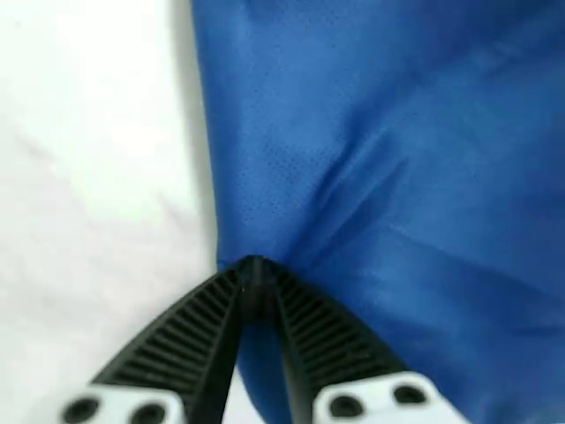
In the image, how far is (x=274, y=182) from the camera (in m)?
0.122

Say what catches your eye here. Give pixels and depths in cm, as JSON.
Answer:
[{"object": "blue shirt", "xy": [397, 176], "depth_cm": 12.7}]

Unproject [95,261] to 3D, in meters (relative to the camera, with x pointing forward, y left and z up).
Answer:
(0.127, 0.059, -0.016)

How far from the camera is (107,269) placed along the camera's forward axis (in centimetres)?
12.8

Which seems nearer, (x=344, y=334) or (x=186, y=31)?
(x=344, y=334)

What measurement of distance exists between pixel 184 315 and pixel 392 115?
8.5 cm

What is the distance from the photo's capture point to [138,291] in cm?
12.9

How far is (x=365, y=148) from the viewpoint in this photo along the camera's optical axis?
12.5 cm

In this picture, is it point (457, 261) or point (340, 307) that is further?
point (457, 261)

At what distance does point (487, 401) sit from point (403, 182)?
81 millimetres

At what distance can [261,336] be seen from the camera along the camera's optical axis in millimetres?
125

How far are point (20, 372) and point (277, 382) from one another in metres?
0.085

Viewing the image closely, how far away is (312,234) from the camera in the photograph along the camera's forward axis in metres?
0.127

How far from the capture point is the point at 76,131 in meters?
0.122

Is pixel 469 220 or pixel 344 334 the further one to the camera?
pixel 469 220

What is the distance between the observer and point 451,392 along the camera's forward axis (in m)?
0.135

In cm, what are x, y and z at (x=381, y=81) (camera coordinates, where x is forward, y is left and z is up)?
(12.4, -3.1, 4.0)
